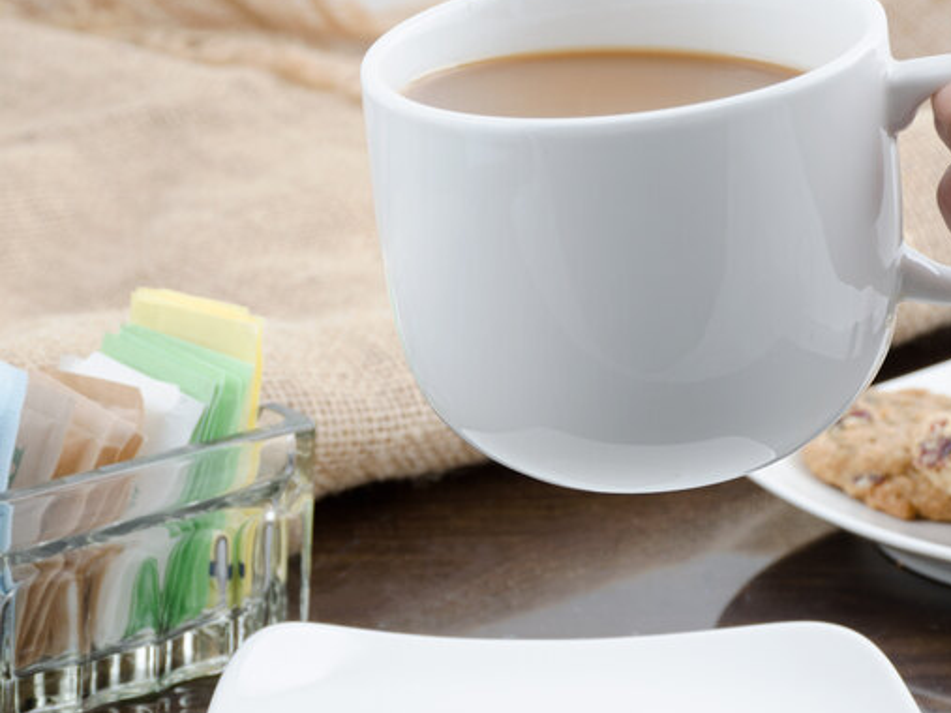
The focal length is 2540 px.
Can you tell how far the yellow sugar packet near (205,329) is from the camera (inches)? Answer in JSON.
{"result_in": 22.1}
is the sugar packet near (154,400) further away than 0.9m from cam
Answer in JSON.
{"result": false}
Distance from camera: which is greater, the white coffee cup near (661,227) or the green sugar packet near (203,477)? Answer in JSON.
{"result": "green sugar packet"}
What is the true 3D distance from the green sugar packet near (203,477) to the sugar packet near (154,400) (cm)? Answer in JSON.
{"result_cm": 2.0}
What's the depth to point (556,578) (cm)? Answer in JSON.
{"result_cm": 60.3}
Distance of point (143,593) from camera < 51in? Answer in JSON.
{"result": true}
